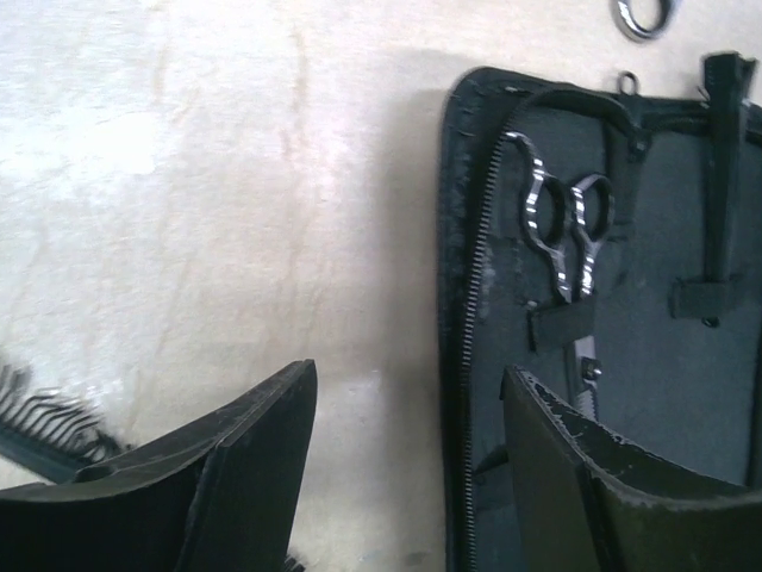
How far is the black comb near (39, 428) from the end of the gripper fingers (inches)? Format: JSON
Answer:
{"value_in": 4.6}
